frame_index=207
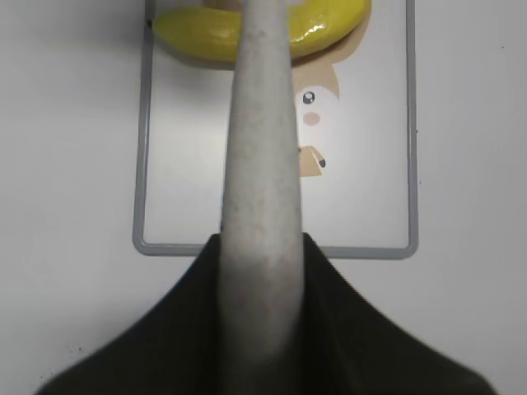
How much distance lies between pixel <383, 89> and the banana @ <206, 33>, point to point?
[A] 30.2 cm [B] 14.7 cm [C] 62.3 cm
B
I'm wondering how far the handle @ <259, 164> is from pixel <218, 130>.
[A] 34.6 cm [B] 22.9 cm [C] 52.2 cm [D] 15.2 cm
B
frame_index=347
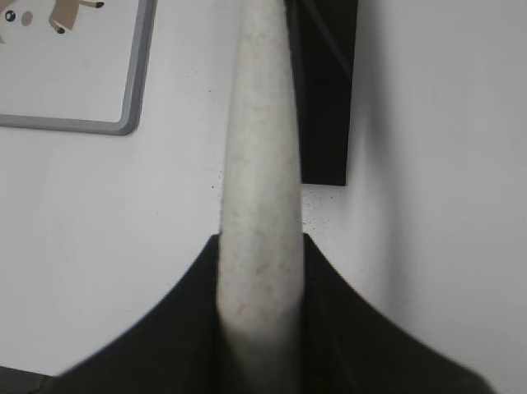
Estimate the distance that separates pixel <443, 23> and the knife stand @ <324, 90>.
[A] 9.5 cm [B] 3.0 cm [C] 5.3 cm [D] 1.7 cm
A
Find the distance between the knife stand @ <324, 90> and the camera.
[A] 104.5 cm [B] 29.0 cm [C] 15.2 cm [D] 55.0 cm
B
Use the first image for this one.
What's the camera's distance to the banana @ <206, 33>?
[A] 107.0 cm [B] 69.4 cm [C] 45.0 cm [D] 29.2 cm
D
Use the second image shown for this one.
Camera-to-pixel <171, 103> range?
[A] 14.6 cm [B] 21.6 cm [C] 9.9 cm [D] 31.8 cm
D
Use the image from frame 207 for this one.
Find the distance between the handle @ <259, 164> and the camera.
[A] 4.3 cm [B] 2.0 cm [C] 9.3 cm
C
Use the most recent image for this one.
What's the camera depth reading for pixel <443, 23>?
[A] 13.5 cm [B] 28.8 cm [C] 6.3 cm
B
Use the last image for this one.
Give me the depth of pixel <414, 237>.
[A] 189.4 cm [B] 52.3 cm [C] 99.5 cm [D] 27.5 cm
D
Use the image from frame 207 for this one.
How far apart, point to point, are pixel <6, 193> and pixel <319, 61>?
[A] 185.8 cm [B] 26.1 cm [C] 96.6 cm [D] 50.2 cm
B
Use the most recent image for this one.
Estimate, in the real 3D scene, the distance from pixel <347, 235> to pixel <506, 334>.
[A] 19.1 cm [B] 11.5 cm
B
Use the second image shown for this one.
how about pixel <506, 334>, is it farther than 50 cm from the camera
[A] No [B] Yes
A
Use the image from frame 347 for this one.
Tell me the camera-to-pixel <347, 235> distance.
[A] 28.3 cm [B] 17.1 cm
A
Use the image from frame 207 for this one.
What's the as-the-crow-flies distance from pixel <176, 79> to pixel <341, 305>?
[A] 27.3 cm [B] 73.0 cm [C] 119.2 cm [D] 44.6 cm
A
